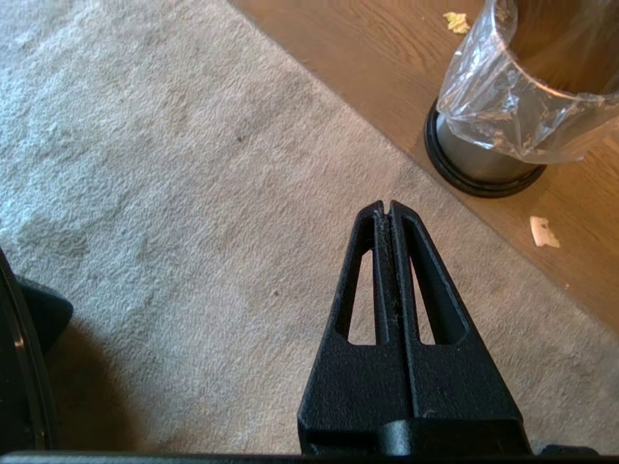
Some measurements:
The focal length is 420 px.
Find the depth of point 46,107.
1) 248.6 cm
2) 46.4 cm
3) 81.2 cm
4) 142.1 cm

3) 81.2 cm

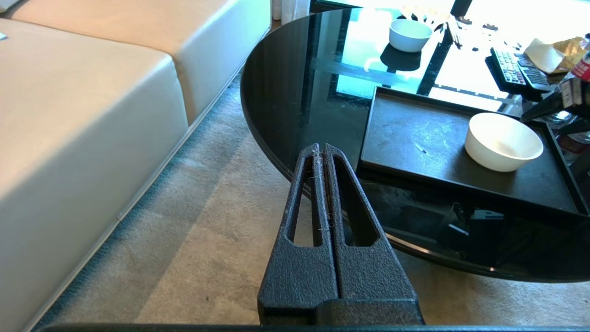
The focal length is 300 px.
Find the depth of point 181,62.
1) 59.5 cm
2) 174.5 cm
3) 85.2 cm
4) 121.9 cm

3) 85.2 cm

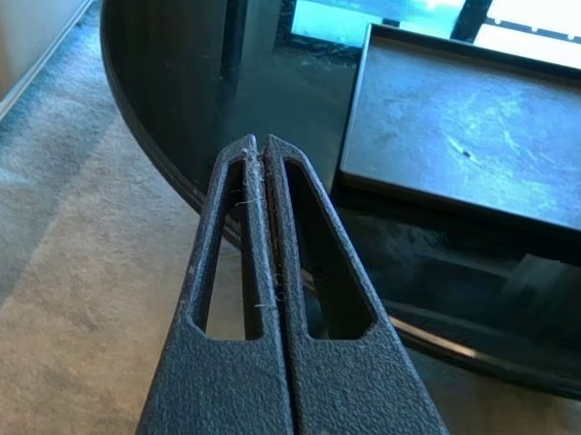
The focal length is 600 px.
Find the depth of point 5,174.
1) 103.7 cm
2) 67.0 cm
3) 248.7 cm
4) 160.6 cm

1) 103.7 cm

